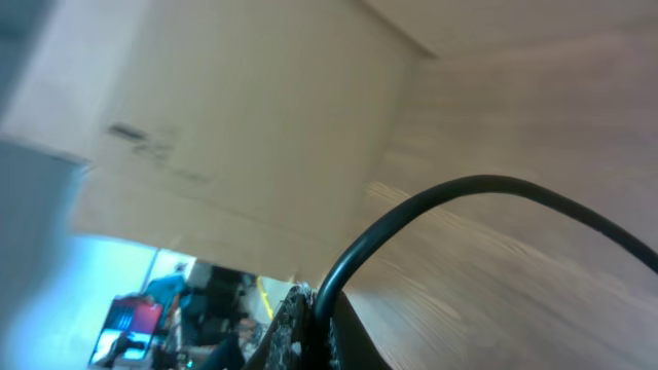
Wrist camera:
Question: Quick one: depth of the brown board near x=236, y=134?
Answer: The camera is separated from the brown board near x=236, y=134 by 0.819 metres.

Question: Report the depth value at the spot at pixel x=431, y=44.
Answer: The spot at pixel x=431, y=44 appears at a camera distance of 0.863 metres.

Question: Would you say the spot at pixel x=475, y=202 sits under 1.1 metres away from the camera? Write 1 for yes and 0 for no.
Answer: 1

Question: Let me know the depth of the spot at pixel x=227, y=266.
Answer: Along the camera's viewing axis, the spot at pixel x=227, y=266 is 0.880 metres out.

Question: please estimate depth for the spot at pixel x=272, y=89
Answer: The distance from the camera to the spot at pixel x=272, y=89 is 0.829 metres.

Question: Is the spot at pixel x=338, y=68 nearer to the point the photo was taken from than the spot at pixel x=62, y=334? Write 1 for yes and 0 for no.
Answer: 1

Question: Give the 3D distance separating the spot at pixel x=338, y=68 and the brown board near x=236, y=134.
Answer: The straight-line distance between the spot at pixel x=338, y=68 and the brown board near x=236, y=134 is 0.317 metres.

